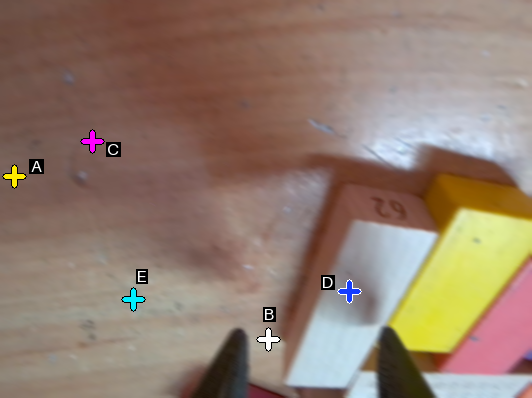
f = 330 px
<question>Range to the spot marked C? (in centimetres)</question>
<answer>8.3</answer>
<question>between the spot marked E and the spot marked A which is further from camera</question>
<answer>spot marked E</answer>
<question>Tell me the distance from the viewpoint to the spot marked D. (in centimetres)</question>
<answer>9.5</answer>
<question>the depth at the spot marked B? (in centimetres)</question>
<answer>13.4</answer>
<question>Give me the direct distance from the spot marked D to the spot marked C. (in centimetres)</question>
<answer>7.7</answer>
